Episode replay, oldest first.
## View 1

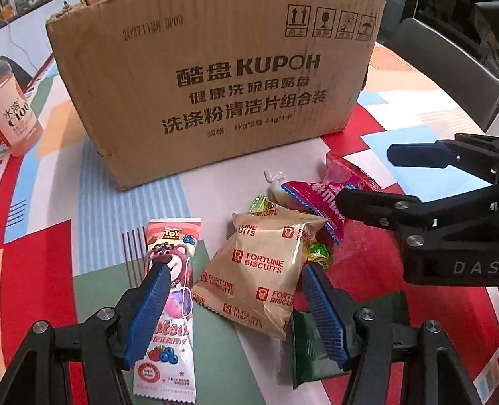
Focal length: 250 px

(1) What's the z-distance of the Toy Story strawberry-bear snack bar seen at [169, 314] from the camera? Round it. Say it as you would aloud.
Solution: thirteen centimetres
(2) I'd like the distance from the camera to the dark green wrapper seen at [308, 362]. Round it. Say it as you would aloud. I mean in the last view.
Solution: twelve centimetres
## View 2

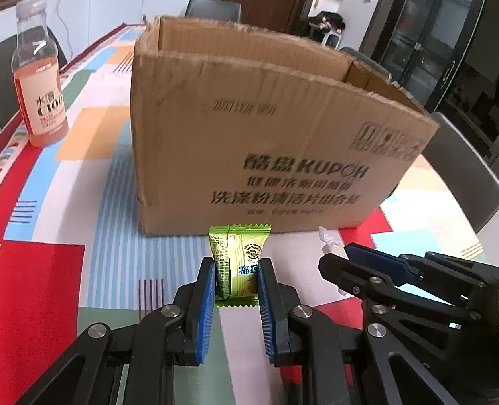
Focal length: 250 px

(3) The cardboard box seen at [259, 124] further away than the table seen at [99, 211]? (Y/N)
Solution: N
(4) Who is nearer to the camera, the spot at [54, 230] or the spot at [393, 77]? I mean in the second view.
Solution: the spot at [54, 230]
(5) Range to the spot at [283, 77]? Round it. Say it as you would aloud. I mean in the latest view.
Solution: eleven centimetres
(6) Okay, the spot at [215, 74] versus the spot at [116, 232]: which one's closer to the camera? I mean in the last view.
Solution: the spot at [215, 74]
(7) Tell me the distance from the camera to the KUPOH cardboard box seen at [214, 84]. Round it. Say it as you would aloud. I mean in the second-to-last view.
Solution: fourteen centimetres
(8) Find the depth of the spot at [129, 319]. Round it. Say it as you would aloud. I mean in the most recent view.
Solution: fifteen centimetres
